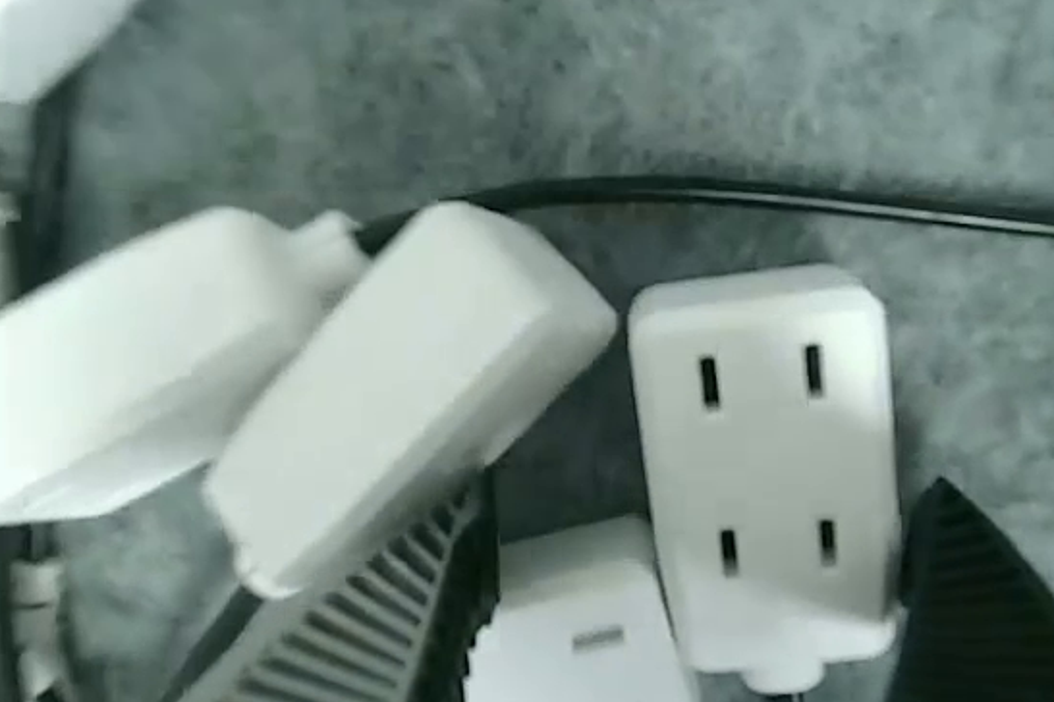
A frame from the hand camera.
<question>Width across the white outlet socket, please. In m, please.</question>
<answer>0.030m.</answer>
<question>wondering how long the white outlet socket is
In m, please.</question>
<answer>0.056m.</answer>
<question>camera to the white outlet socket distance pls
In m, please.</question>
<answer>0.106m.</answer>
